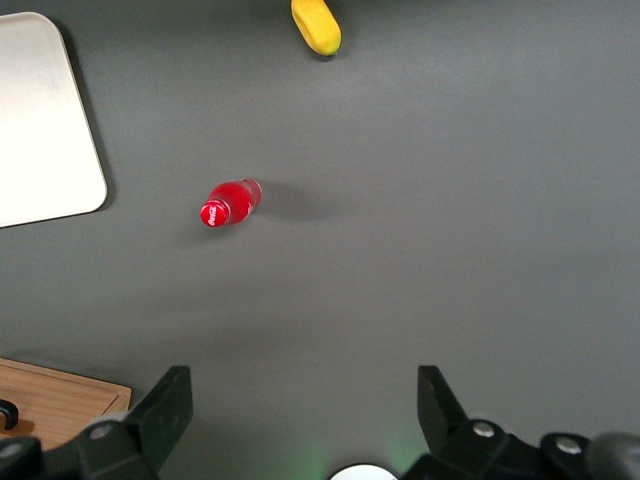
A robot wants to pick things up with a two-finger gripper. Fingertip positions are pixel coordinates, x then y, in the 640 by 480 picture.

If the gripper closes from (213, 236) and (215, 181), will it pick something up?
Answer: Yes

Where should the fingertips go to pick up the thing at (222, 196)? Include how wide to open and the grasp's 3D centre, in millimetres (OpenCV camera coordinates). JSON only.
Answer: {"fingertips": [[198, 186], [251, 221]], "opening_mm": 71, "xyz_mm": [-114, -42, 441]}

